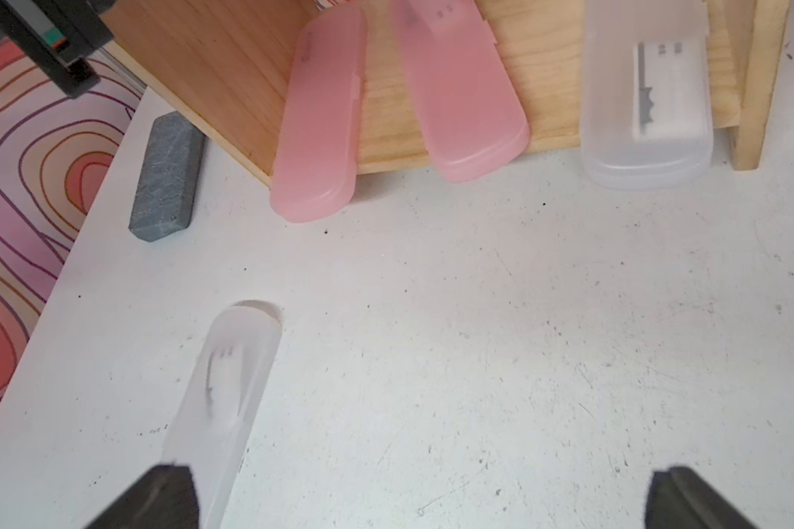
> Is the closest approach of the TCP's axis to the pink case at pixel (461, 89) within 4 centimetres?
Yes
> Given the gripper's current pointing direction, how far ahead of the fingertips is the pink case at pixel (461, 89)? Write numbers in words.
Thirty-three centimetres
